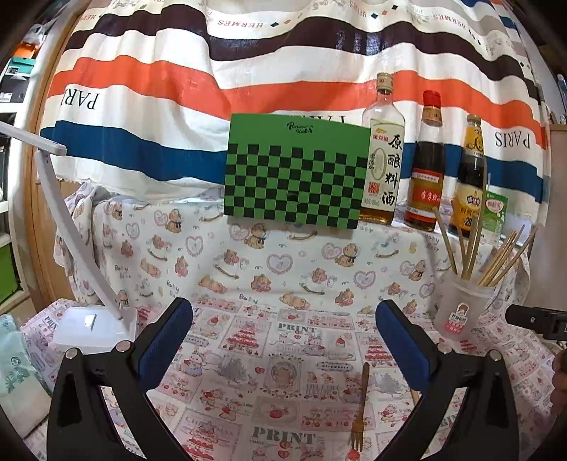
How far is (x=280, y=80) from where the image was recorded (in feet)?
0.90

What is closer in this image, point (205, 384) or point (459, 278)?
point (205, 384)

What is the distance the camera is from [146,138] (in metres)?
0.28

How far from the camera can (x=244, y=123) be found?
235 millimetres

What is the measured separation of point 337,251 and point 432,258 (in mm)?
170

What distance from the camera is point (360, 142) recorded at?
233mm

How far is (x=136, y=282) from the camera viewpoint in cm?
34.0

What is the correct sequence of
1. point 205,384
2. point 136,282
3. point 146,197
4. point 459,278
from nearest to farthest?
1. point 205,384
2. point 459,278
3. point 146,197
4. point 136,282

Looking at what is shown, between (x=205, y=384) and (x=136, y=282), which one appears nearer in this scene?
(x=205, y=384)

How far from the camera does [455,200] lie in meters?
0.31

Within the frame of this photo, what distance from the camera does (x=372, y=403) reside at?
15.9cm

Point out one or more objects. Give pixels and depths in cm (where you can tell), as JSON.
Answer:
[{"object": "white desk lamp", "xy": [96, 326]}, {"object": "small gold fork", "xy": [361, 408], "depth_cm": 15.5}, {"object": "cup", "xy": [461, 305], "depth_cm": 23.3}, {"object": "green checkered box", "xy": [298, 170], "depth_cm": 24.9}]

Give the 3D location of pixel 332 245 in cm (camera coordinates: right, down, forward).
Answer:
(7.0, 1.3, 29.7)

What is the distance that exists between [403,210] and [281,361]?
31.5cm

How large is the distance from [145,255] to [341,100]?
45.2cm

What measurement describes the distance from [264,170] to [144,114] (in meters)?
0.24

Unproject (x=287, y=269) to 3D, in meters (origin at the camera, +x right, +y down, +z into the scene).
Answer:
(0.008, 0.047, 0.310)

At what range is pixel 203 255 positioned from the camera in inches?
12.11
